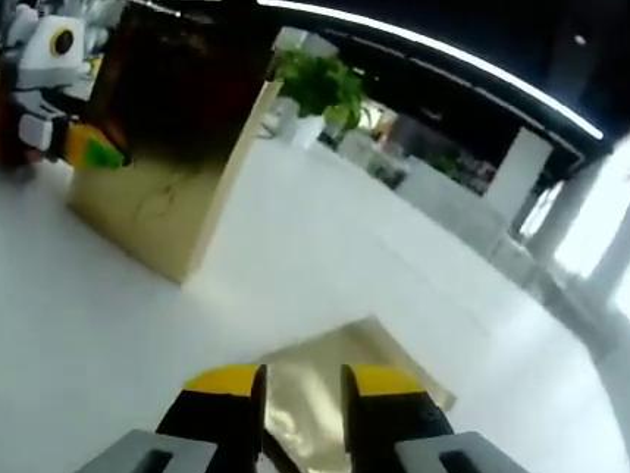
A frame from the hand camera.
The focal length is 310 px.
Input: What is the direct line distance between the white table at 69,341 and the spot at pixel 385,410 in cm? Tell me briefly.
Output: 16.1 cm or so.
Input: Can you tell how far the white table at 69,341 is from the camera in cm? Tell me briefly.
Output: Its depth is about 12.5 cm.
Input: How far does the spot at pixel 494,276 sit from the flat gold mask packet at 309,382 in cm? Tell me briefly.
Output: Roughly 82.8 cm in a straight line.
Input: How far is the spot at pixel 455,412 located from the spot at pixel 363,331 in cm? Tell me briefly.
Output: Roughly 12.2 cm.
Input: From the camera's point of view, which is nearer: the spot at pixel 385,410 or the flat gold mask packet at 309,382? Tell me briefly.
Output: The spot at pixel 385,410 is closer.
